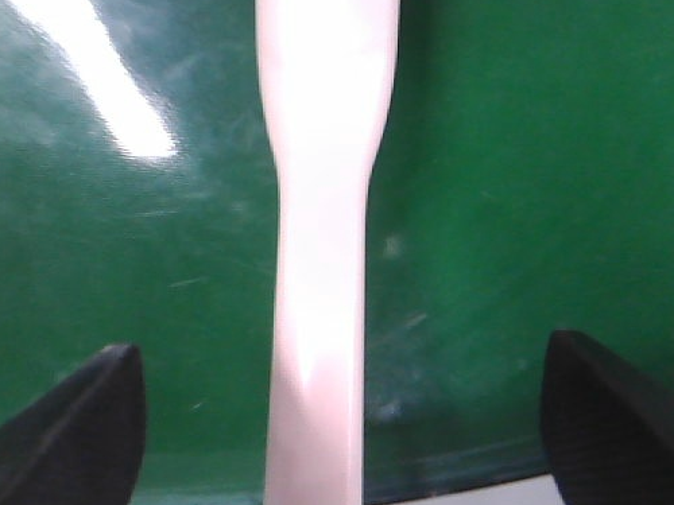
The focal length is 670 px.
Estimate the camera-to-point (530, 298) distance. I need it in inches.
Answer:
The z-distance from the camera to point (530, 298) is 10 inches.
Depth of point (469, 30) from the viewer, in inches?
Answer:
Point (469, 30) appears at a camera distance of 9 inches.
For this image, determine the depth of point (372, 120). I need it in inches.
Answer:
Relative to the camera, point (372, 120) sits at a depth of 7 inches.
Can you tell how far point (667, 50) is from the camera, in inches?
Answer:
Point (667, 50) has a depth from the camera of 9 inches.
